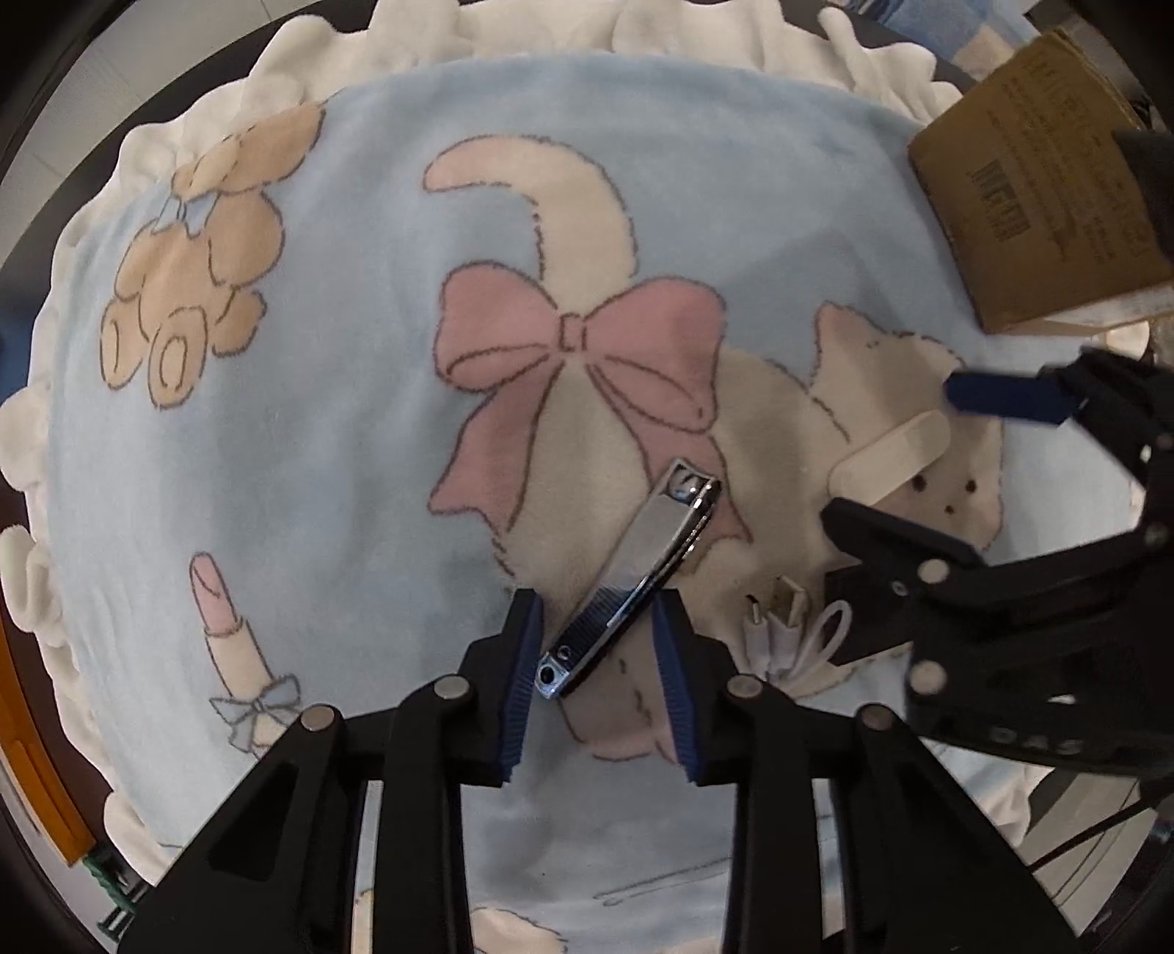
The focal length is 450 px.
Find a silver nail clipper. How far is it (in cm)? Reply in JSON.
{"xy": [646, 573], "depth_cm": 12.0}
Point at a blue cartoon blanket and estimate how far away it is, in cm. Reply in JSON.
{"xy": [330, 439], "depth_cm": 11.4}
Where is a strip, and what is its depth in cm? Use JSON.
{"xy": [888, 461], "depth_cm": 13.1}
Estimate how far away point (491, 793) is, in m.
0.119
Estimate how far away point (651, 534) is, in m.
0.121
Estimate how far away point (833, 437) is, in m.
0.134
